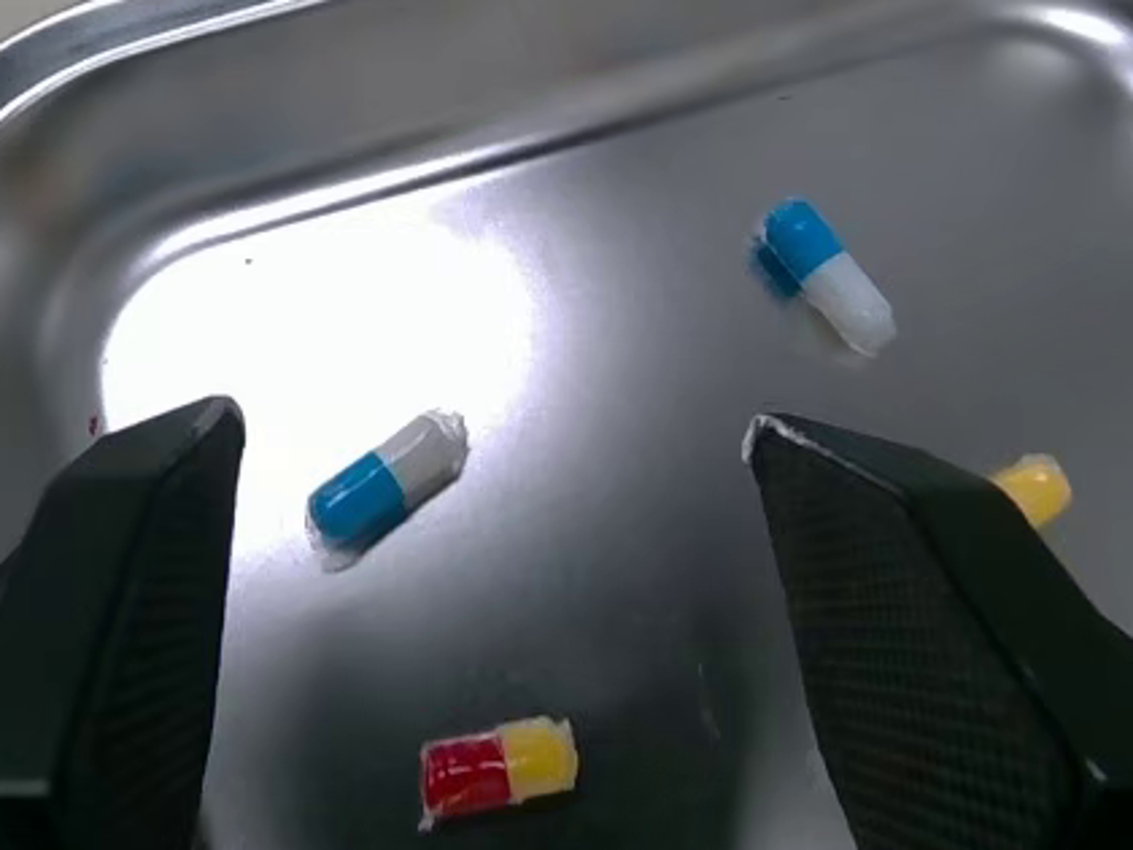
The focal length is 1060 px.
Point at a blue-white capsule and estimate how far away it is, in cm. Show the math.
Position in the image: (799, 238)
Edge pixels: (775, 208), (883, 346)
Span in pixels = sqrt((883 - 775)**2 + (346 - 208)**2) = 175 px
Actual span ~ 2.4 cm
Depth = focal length * actual span / span in pixels = 1060 * 2.4 / 175 = 14.5 cm
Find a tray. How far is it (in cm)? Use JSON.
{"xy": [457, 157], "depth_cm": 16.0}
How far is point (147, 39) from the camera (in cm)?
13.9
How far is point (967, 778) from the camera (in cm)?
6.5
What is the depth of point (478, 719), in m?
0.131
